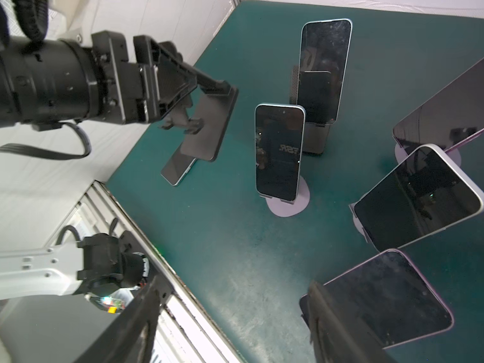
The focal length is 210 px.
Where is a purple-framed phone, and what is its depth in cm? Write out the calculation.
Location: (384, 291)
Endpoints: (365, 323), (424, 277)
Span in the image = sqrt((424 - 365)^2 + (323 - 277)^2) = 75 px
Real span: about 7.6 cm
Depth = focal length * real span / span in the image = 210 * 7.6 / 75 = 21.3 cm
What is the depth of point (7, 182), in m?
0.494
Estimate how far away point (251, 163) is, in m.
0.472
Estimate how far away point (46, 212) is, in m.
0.585
